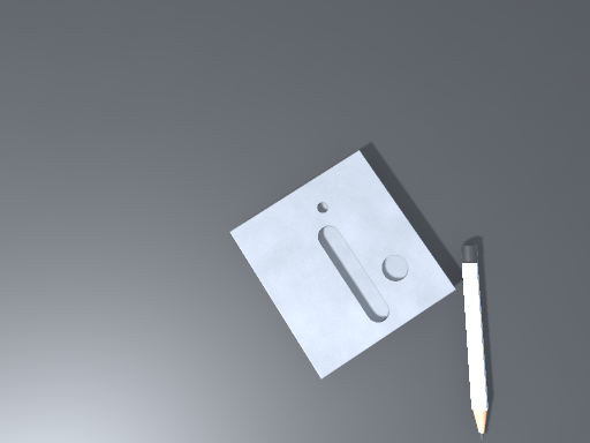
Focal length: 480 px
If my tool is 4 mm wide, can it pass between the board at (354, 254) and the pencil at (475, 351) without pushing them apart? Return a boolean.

True

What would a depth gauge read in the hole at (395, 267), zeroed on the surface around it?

4 mm

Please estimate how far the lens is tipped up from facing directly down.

10°

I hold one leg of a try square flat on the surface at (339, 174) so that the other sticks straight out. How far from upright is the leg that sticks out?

0°

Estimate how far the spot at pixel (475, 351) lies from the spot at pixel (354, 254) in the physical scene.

102 mm

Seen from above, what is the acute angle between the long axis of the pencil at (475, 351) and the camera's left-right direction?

90°

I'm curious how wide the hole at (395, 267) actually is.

18 mm

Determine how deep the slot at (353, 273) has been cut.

6 mm

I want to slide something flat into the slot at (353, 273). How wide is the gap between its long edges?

16 mm

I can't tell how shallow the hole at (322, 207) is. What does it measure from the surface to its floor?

5 mm

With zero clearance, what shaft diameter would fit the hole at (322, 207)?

8 mm

